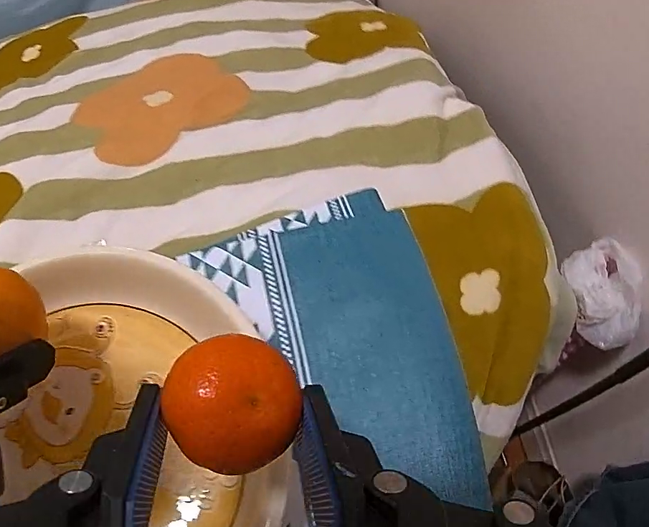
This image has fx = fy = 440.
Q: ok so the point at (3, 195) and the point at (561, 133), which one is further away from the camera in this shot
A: the point at (561, 133)
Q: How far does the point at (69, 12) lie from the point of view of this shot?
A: 105.1 centimetres
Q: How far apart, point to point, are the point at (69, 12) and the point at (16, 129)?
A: 76.5 centimetres
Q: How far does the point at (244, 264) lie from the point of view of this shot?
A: 23.3 centimetres
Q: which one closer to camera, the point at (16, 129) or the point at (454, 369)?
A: the point at (454, 369)
